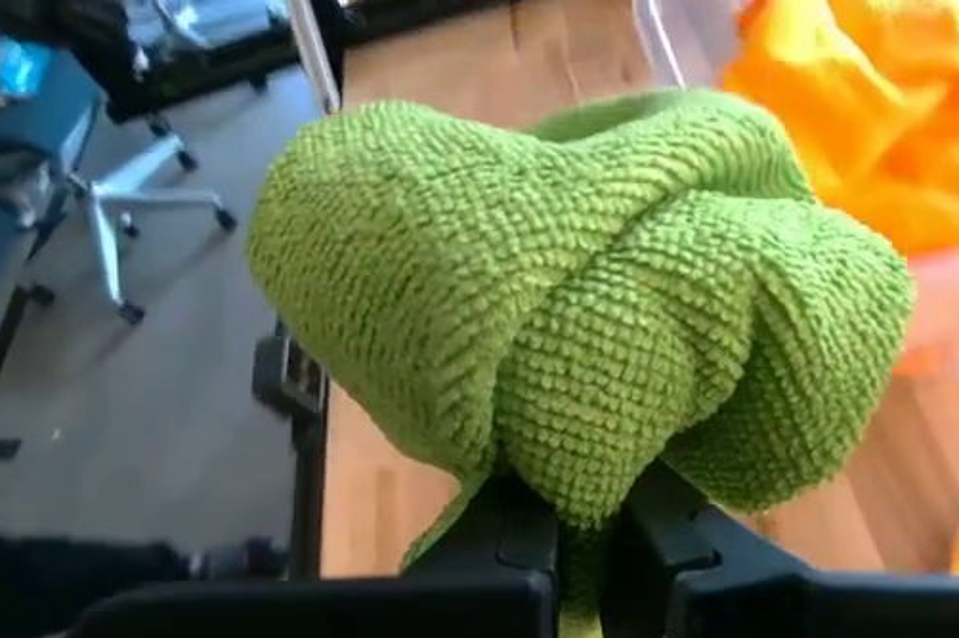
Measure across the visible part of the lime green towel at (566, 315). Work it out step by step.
Real span ≈ 9.0 cm
Opposite edges: (372, 104), (747, 512)
Span in the image = √((747 − 372)² + (512 − 104)²) = 554 px
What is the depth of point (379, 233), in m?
0.087
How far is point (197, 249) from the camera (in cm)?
189.3
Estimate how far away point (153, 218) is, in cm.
201.9
